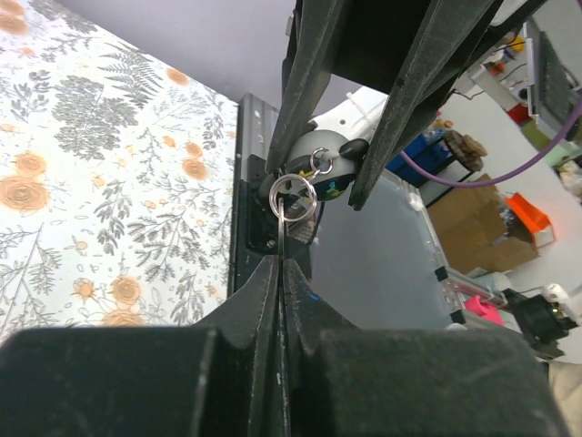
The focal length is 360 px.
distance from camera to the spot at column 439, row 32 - 4 inches
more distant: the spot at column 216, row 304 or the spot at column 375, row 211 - The spot at column 375, row 211
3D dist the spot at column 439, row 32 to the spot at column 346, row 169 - 2 inches
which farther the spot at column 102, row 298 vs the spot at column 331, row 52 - The spot at column 102, row 298
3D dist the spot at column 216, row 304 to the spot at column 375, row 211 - 19 inches
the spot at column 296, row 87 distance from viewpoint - 5 inches
